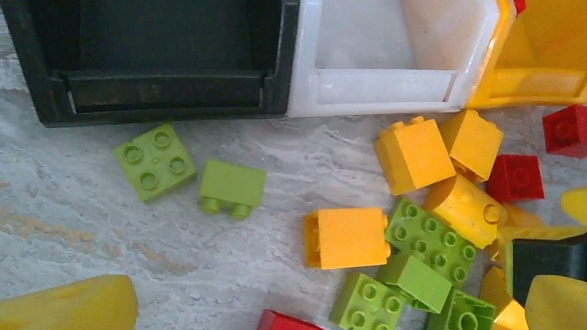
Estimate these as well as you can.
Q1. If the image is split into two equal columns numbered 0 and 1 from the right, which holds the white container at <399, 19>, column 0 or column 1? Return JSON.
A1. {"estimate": "column 0"}

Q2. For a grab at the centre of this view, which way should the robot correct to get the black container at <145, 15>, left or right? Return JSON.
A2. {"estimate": "left"}

